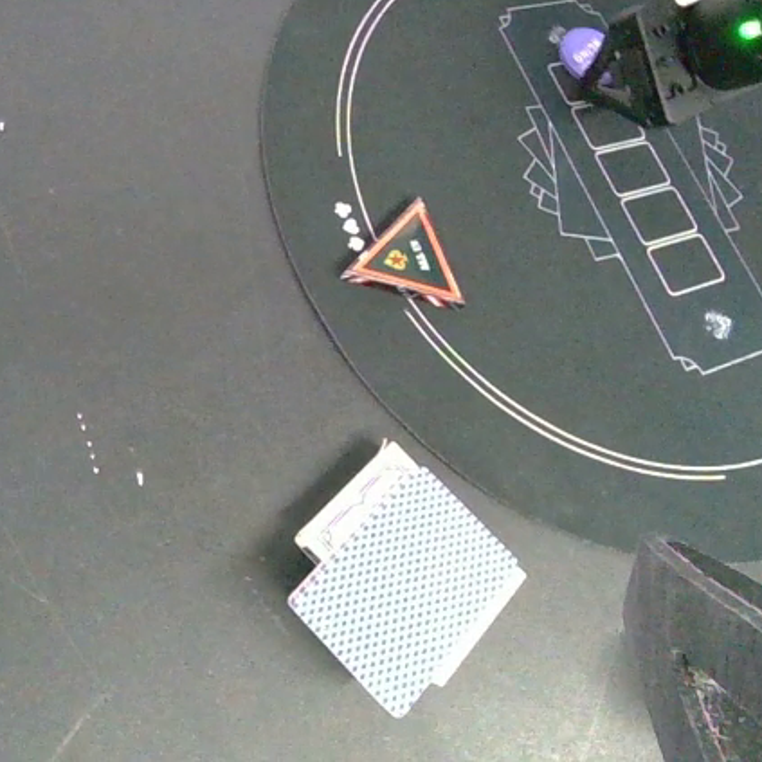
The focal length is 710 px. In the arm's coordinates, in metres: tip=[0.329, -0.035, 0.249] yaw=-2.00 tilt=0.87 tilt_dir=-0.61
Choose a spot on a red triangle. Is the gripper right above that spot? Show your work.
Red triangle: pixel (409, 265)
Spot straight below the gripper: (193, 615)
Offset right in the image ≈ 0.103 m
Offset up in the image ≈ 0.178 m
Image right, in the arm's axes = (cos(yaw), sin(yaw)) = (cos(-2.00), sin(-2.00)) = (-0.416, -0.909)
Image up, in the arm's axes = (-sin(yaw), cos(yaw)) = (0.909, -0.416)
Move = offset right × image right + offset up × image up = 0.103 × (-0.416, -0.909) + 0.178 × (0.909, -0.416) = (0.119, -0.168) m
Goal = tip + move = (0.329, -0.035) + (0.119, -0.168) = (0.448, -0.203) m
Distance to move = √(0.119² + (-0.168)²) = 0.206 m
Lined up (within 0.02 m)? 0.206 ≥ 0.02, so no
